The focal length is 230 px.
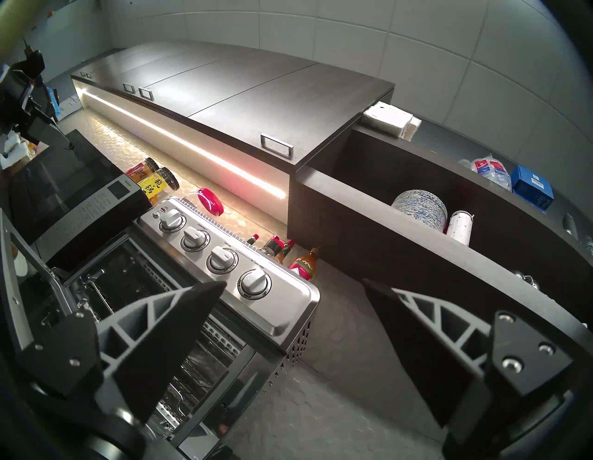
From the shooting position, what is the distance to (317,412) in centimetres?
51.9

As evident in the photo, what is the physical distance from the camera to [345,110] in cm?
81.2

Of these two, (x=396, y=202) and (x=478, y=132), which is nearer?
(x=396, y=202)

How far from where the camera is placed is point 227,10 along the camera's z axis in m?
1.90

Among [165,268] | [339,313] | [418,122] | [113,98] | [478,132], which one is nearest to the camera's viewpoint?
[165,268]

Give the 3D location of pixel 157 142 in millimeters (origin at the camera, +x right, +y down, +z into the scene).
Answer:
(-734, -450, 1139)

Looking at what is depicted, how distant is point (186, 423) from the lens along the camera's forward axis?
0.23 metres

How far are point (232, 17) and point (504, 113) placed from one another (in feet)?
8.37

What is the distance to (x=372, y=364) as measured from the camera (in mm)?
595

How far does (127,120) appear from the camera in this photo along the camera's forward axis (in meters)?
1.20

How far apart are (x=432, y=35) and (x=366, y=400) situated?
1990 mm

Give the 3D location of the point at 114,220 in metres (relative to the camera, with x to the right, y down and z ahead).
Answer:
(-0.364, -0.009, 0.417)

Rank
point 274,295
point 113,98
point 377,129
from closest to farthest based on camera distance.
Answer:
1. point 274,295
2. point 377,129
3. point 113,98

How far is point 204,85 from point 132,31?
391.8 cm

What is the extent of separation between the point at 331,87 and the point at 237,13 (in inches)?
73.91

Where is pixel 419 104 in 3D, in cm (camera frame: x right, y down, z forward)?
(96.7, -92.8, 158.6)

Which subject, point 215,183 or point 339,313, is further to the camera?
point 215,183

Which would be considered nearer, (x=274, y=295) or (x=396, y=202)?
(x=274, y=295)

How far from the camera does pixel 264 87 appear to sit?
918 mm

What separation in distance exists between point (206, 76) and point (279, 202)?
757mm

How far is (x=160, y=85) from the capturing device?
93.9 centimetres

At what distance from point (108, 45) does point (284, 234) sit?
532.5 centimetres

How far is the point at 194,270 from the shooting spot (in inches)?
13.98
